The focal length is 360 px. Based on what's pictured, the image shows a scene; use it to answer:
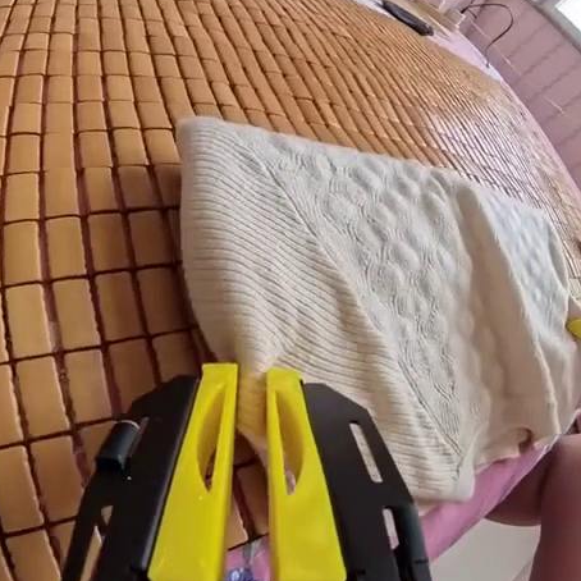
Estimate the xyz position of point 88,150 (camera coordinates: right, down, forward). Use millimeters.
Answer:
(-176, -134, 287)

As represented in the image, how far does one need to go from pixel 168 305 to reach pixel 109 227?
0.263 ft

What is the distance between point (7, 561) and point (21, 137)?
0.336 meters

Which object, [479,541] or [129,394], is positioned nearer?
[129,394]

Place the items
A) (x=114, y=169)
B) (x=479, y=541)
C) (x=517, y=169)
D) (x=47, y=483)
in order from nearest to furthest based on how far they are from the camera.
(x=47, y=483)
(x=114, y=169)
(x=517, y=169)
(x=479, y=541)

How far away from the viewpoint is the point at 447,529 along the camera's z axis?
11.17 inches

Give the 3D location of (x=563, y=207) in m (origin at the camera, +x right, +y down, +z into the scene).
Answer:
(0.863, -0.302, 0.970)

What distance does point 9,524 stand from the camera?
0.140m

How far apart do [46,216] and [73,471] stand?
0.620ft

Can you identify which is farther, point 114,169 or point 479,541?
point 479,541

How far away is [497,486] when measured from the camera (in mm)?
332

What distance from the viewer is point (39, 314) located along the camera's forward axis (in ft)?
0.682

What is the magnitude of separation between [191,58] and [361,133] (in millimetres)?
263

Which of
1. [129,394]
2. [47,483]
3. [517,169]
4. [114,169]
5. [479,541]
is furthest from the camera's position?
[479,541]

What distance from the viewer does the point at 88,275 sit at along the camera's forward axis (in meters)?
0.238

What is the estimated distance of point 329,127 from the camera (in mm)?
495

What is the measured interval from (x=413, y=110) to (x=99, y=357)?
701mm

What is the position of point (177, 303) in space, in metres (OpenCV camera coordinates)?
(-0.084, 0.009, 0.261)

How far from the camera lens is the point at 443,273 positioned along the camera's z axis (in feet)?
1.096

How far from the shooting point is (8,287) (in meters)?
0.205

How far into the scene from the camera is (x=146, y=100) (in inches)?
13.87

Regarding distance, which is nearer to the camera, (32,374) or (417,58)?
(32,374)

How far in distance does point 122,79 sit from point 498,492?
0.629 metres
